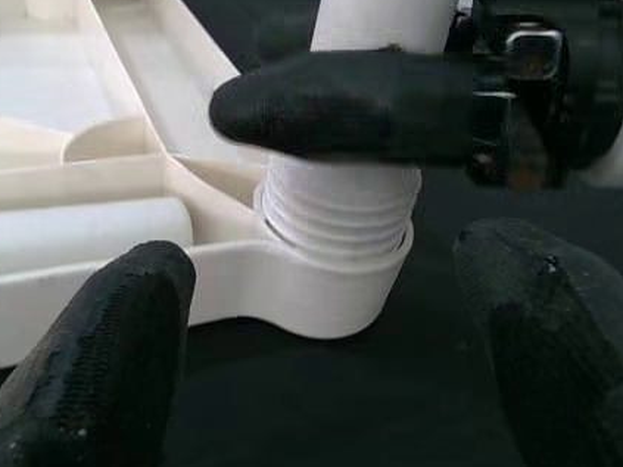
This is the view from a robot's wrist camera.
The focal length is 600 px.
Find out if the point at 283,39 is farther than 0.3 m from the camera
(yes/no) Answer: No
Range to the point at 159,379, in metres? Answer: 0.082
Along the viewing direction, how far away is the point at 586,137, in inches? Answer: 5.7
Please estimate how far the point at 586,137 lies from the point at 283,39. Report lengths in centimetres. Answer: 10.5
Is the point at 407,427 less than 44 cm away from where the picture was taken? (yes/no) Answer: Yes
